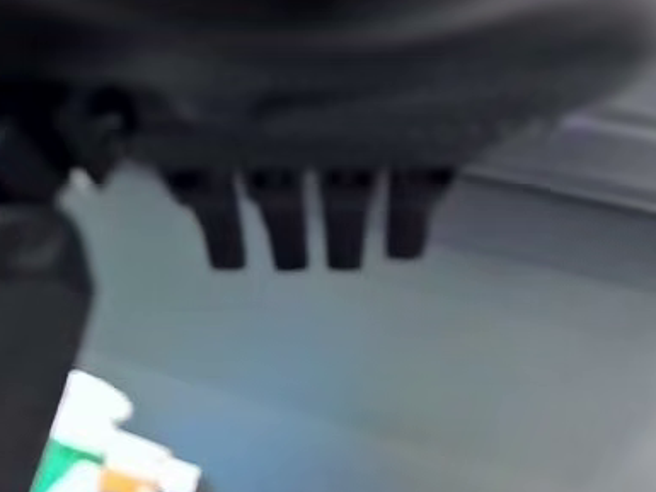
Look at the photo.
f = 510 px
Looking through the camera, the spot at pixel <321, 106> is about 6 centimetres away.
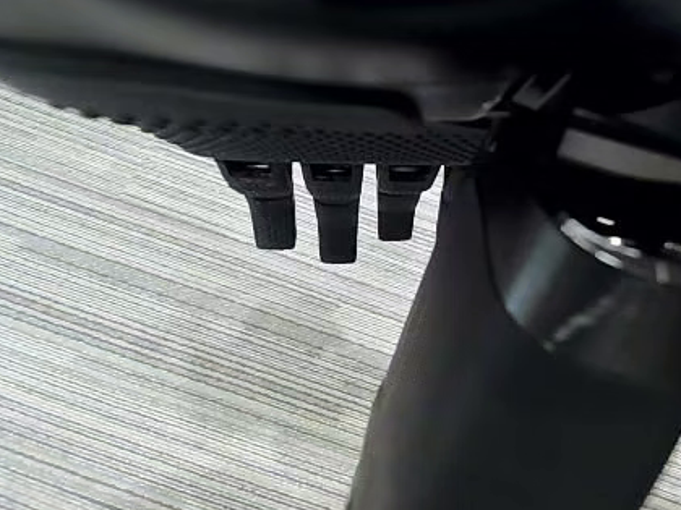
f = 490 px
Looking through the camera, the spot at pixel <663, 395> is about 7 centimetres away.
